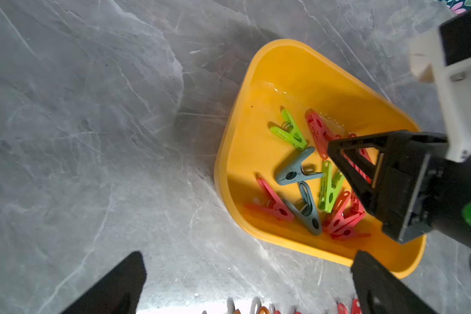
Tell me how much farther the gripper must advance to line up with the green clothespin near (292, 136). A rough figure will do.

159 millimetres.

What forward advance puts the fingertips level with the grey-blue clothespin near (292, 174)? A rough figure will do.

134 millimetres.

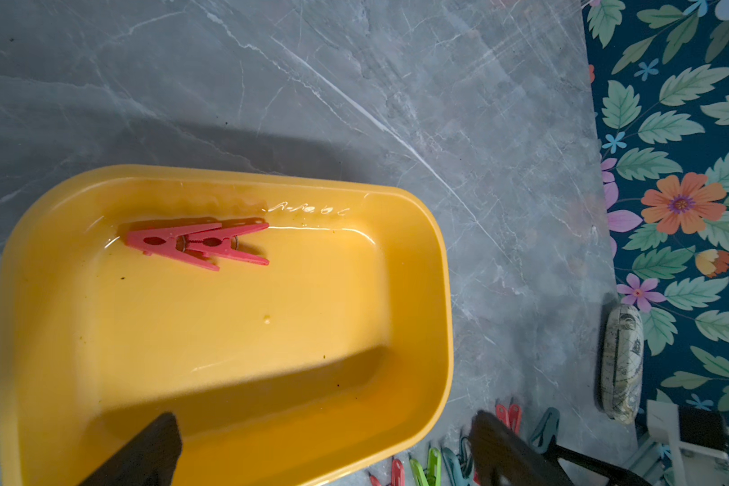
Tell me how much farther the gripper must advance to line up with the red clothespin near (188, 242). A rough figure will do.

116 millimetres.

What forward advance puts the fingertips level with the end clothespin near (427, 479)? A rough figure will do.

102 millimetres.

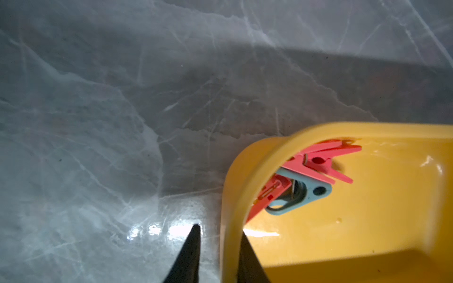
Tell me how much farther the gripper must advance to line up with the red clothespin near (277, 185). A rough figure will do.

24 millimetres.

